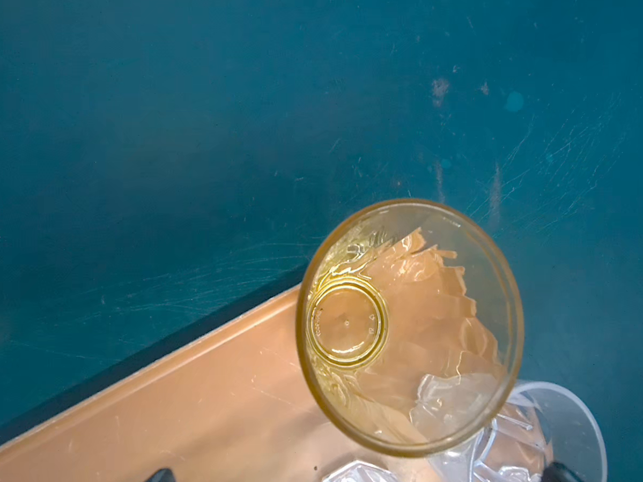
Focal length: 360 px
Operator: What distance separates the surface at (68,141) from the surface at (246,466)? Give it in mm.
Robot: 229 mm
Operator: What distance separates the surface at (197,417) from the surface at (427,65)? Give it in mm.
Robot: 298 mm
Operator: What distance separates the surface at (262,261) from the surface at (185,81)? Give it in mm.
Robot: 129 mm
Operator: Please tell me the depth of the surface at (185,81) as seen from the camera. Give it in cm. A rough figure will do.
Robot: 27 cm
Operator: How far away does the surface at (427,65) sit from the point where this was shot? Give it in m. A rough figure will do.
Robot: 0.30 m
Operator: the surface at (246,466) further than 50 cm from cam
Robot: No
